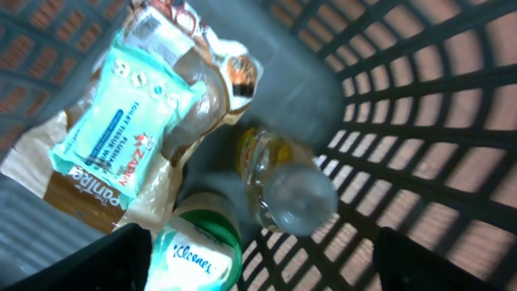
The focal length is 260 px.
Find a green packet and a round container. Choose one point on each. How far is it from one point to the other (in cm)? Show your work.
Green packet: pixel (144, 100), depth ≈ 20.0 cm
Round container: pixel (205, 208), depth ≈ 21.3 cm
Gap in the image plane ≈ 9.7 cm
Depth gap = 21.3 - 20.0 = 1.3 cm
Distance = sqrt(gap in the image plane^2 + depth gap^2) = sqrt(9.7^2 + 1.3^2) = 9.8 cm
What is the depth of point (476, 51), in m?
0.14
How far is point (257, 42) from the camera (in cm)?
26.5
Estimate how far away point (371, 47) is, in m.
0.20
